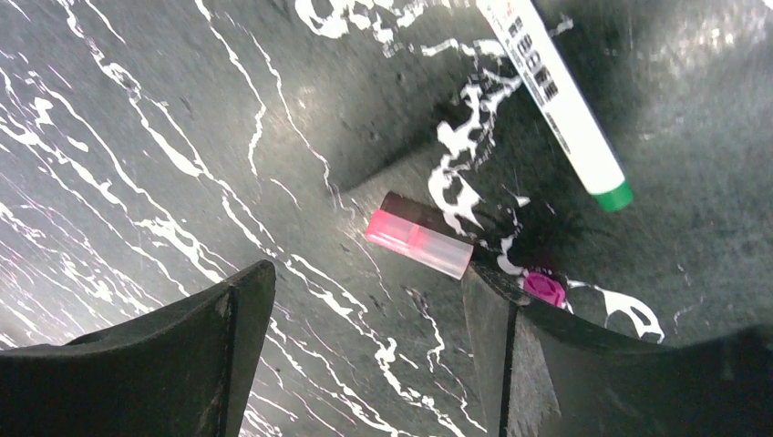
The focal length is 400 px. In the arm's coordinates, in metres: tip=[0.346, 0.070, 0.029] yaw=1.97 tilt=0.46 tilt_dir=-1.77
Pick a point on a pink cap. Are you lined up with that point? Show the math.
Pink cap: at (441, 252)
Spot straight below the gripper: (382, 243)
Gap right in the image ≈ 0.026 m
Gap up in the image ≈ 0.011 m, after correcting for the viewing angle (in raw pixels, the point is below the landing spot)
Image right, in the arm's axes = (cos(yaw), sin(yaw)) = (cos(1.97), sin(1.97)) = (-0.389, 0.921)
Image up, in the arm's axes = (-sin(yaw), cos(yaw)) = (-0.921, -0.389)
Move = gap right × image right + gap up × image up = 0.026 × (-0.389, 0.921) + 0.011 × (-0.921, -0.389) = (-0.020, 0.020) m
Target = tip + move = (0.346, 0.070) + (-0.020, 0.020) = (0.326, 0.090) m
Distance to move = √((-0.020)² + 0.020²) = 0.028 m
Lined up (within 0.02 m)? 0.028 ≥ 0.02, so no
